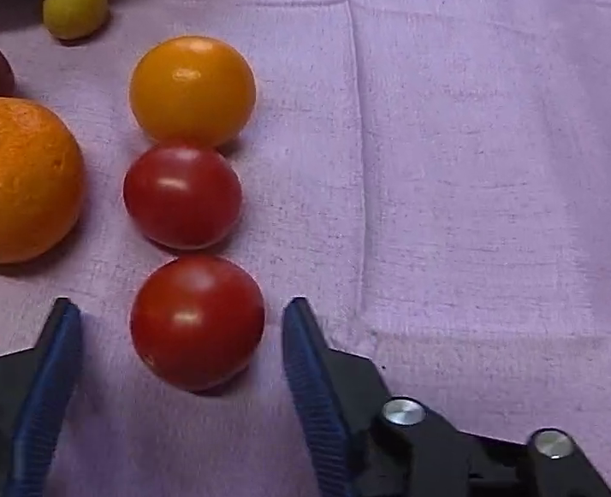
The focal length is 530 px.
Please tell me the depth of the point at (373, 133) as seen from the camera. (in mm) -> About 165 millimeters from the camera.
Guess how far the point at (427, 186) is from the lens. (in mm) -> The camera is 156 millimeters from the point at (427, 186).
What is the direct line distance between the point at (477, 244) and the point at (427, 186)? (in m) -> It's about 0.023 meters.
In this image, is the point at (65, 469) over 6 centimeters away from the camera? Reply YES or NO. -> YES
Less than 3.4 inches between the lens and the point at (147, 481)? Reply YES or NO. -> NO
